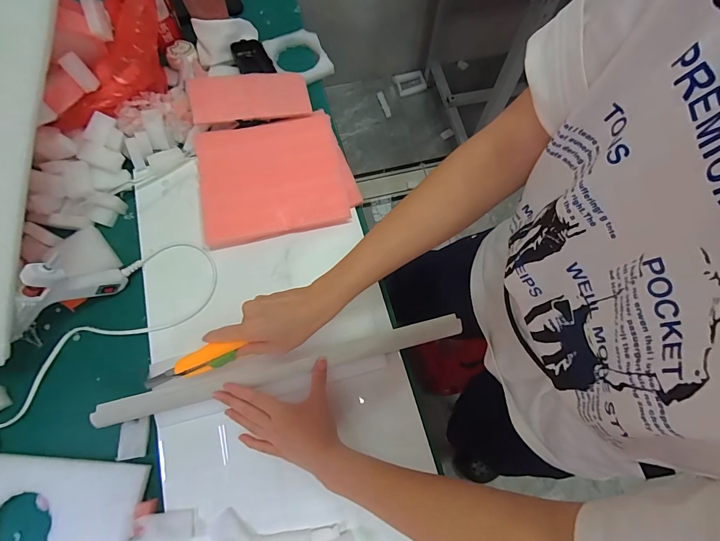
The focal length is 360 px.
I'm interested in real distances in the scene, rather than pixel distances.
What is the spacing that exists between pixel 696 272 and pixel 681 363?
47mm

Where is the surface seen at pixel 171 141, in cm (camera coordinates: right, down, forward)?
(-28.3, -19.3, 54.2)

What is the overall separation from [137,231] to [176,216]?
62 mm

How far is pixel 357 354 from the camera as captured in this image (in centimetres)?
43.0

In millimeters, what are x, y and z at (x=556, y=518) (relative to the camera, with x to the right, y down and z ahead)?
(127, 161, 235)

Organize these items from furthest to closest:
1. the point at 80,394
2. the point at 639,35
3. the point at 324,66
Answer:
the point at 324,66
the point at 80,394
the point at 639,35

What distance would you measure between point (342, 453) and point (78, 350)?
1.184 ft

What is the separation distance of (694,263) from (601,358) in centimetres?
9.3

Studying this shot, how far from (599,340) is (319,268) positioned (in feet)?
1.116

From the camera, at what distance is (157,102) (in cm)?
51.8

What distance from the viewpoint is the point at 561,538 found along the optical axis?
224 mm

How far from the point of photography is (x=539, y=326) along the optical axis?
0.305 metres

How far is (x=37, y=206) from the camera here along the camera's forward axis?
0.482 metres

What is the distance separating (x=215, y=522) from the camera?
38.9 centimetres

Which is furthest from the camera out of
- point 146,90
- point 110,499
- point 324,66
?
point 324,66

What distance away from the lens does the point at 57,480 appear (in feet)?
1.285

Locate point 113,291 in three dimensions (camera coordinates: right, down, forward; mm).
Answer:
(-317, 27, 465)

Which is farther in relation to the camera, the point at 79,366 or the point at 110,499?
the point at 79,366

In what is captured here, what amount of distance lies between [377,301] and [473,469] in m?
0.812

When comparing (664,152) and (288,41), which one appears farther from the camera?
(288,41)

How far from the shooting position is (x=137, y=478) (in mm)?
399

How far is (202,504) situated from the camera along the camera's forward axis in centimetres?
39.8
